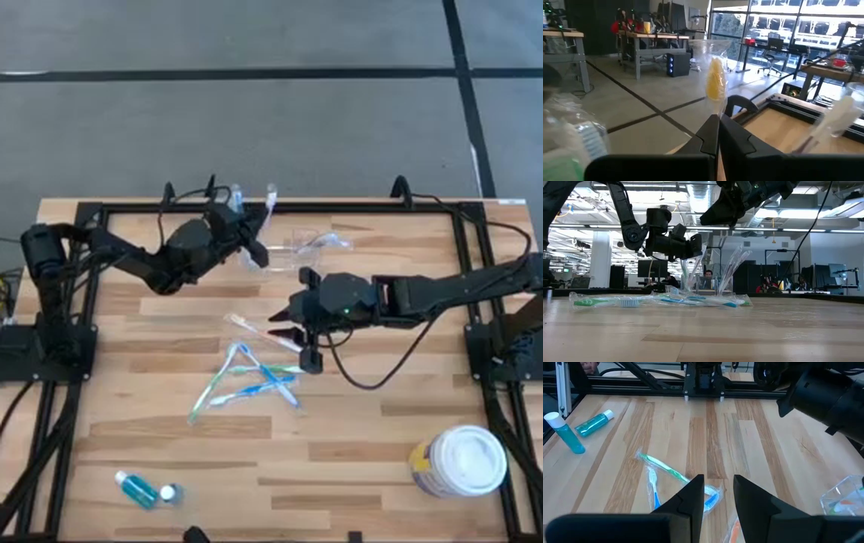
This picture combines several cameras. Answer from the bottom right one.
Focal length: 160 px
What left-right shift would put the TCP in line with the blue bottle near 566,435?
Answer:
Looks like 275 millimeters to the left.
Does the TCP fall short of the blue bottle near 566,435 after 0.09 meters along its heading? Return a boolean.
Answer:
True
